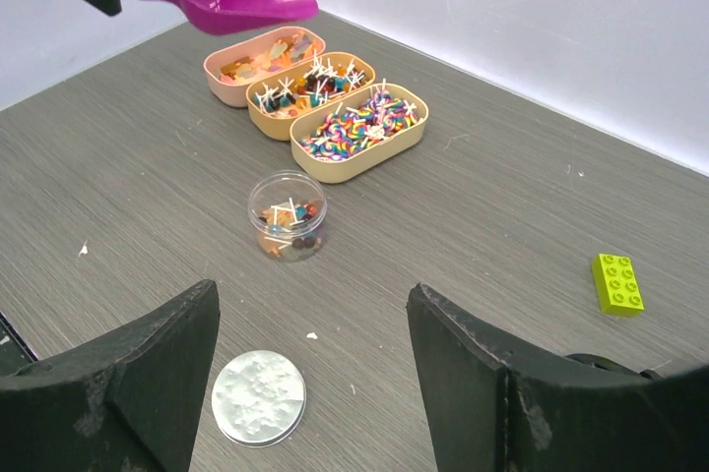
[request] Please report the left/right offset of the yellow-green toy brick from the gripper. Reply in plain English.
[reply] 12.2 inches right, more or less.
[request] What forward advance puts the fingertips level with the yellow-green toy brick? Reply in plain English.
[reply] The yellow-green toy brick is 6.4 inches ahead.
